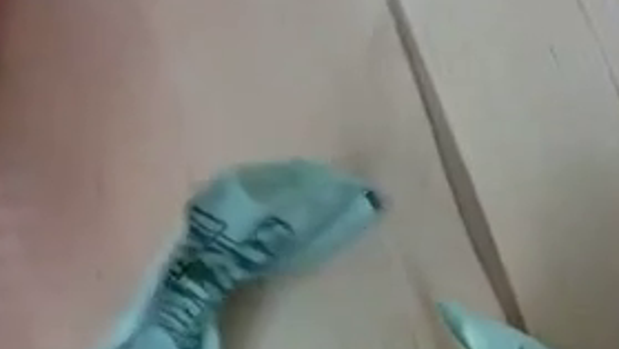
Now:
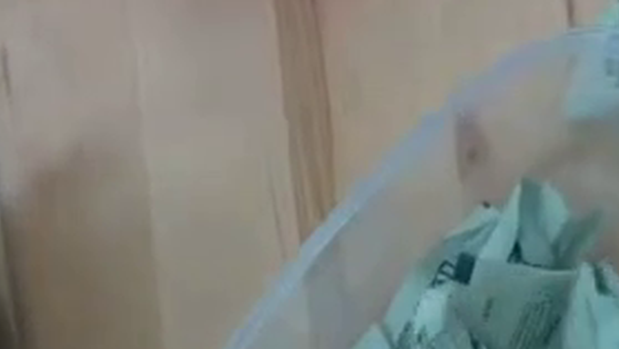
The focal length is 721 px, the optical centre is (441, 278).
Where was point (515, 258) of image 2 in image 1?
out of view
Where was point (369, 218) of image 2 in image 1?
out of view
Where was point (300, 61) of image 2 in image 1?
out of view
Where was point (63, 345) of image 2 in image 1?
out of view
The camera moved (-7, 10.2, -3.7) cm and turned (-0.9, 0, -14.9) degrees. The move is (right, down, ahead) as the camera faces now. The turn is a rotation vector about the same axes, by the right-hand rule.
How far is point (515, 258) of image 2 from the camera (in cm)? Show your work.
Same point in image 1: out of view, so can't triangulate
Estimated depth ≈ 15.3 cm
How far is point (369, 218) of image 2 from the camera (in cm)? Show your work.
Same point in image 1: out of view, so can't triangulate
Estimated depth ≈ 18.3 cm
